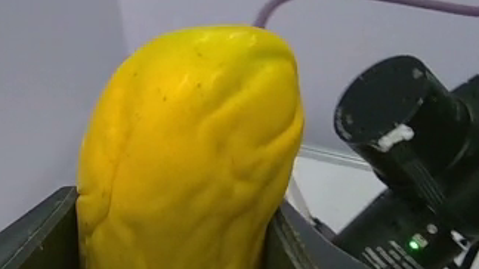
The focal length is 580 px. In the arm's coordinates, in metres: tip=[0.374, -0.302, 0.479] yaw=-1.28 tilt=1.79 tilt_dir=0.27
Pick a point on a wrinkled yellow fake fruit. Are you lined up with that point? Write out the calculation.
Wrinkled yellow fake fruit: pixel (182, 222)
Where the gripper would land, going straight down: (171, 206)
Gap right in the image: about 0.006 m
Gap up in the image: about -0.026 m
Image right, in the arm's axes = (cos(yaw), sin(yaw)) = (cos(-1.28), sin(-1.28)) = (0.287, -0.958)
Image up, in the arm's axes = (-sin(yaw), cos(yaw)) = (0.958, 0.287)
Move = gap right * image right + gap up * image up = 0.006 * (0.287, -0.958) + (-0.026) * (0.958, 0.287) = (-0.023, -0.013) m
Target = tip + move = (0.374, -0.302) + (-0.023, -0.013) = (0.351, -0.315) m
Distance to move = sqrt((-0.023)^2 + (-0.013)^2) = 0.026 m
Lined up (within 0.02 m)? 0.026 >= 0.02, so no
